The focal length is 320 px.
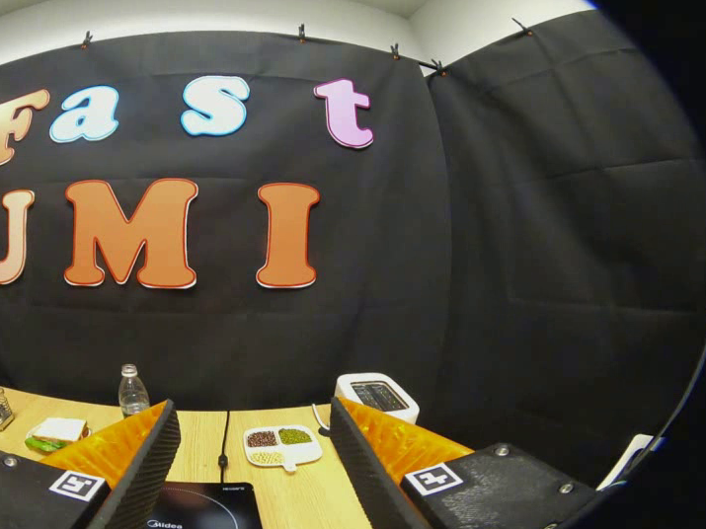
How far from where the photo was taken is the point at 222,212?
2.424ft

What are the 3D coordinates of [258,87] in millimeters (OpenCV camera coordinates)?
(-232, -599, 765)

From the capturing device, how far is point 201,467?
43.9cm

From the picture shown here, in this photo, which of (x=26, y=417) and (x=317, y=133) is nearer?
(x=26, y=417)

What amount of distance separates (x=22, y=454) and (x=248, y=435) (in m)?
0.526

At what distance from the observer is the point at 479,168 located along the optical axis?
0.971 metres

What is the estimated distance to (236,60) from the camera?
73.8cm

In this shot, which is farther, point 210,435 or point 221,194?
point 221,194

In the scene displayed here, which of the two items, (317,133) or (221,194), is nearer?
(221,194)

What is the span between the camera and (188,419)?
23.65 inches

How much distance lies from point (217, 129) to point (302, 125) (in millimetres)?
245

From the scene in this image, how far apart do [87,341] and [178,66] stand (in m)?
0.972

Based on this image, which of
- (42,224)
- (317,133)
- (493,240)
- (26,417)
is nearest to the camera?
(26,417)

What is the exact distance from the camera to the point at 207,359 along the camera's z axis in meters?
0.744

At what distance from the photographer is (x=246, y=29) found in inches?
30.79

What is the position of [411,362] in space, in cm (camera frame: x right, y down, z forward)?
(21.4, 36.3, 100.5)

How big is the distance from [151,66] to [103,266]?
28.13 inches

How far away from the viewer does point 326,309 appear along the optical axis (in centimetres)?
88.3

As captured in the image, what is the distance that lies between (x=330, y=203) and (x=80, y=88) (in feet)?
2.897

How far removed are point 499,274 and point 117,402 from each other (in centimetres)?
123.2

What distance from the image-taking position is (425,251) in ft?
3.319

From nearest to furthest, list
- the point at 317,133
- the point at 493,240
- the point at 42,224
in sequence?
the point at 42,224 < the point at 317,133 < the point at 493,240

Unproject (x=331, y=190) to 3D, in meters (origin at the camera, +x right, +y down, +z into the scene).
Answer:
(-0.054, -0.234, 0.869)
